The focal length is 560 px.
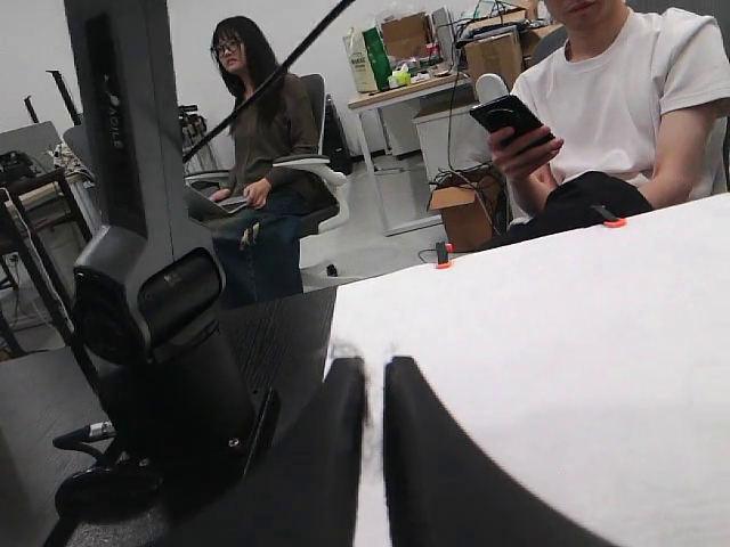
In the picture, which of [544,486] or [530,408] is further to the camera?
[530,408]

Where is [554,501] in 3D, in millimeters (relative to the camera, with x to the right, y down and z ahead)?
(100, 138, 307)

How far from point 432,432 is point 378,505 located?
10.96 inches

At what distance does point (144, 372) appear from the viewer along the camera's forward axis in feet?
1.244

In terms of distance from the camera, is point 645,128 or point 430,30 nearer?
point 645,128

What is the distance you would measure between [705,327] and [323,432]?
1.371 feet

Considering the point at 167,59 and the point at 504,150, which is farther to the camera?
the point at 504,150

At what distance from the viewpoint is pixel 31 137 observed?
3.111m

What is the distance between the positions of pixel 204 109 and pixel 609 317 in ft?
12.090

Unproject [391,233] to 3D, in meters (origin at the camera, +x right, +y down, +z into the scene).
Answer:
(0.104, -0.079, 2.842)

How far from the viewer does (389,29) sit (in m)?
3.363

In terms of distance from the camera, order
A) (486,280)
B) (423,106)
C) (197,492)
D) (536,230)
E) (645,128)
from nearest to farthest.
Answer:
(197,492), (486,280), (536,230), (645,128), (423,106)

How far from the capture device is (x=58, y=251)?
3.028 metres

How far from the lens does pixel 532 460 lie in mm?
338

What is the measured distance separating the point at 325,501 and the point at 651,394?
35.6cm

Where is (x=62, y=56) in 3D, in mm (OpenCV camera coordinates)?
(-1877, -1166, 3413)

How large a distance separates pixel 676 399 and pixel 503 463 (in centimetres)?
11.9

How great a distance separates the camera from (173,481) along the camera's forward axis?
15.42 inches

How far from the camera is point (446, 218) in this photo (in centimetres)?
228.2

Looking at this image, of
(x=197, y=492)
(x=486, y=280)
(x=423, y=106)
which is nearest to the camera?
(x=197, y=492)

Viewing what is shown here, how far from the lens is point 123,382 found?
0.389m

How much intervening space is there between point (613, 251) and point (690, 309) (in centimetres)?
13.4

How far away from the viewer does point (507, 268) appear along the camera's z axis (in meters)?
0.593
